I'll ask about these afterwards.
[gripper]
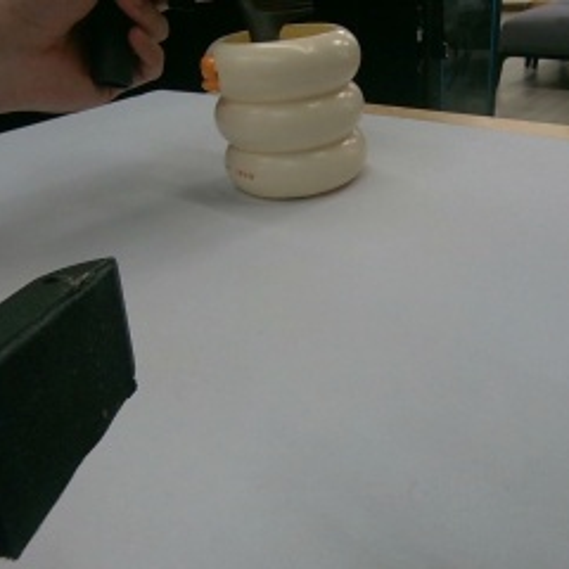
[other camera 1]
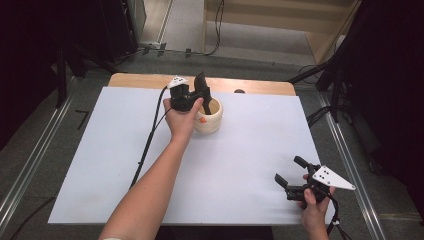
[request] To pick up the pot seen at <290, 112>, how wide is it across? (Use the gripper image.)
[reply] around 9.8cm
